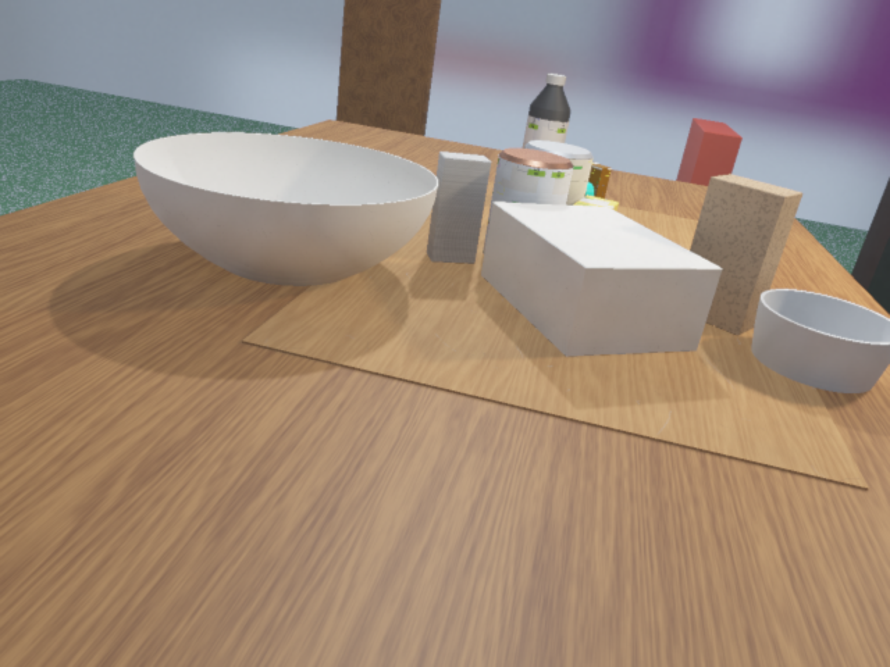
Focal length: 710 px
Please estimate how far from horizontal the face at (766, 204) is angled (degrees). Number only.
90
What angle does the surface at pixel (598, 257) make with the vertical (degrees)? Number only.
90
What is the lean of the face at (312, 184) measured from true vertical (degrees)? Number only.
34
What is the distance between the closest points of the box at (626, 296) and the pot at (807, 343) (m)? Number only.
0.05
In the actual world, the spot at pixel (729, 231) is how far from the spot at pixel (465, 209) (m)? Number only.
0.24
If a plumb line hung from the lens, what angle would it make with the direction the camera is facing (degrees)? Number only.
66
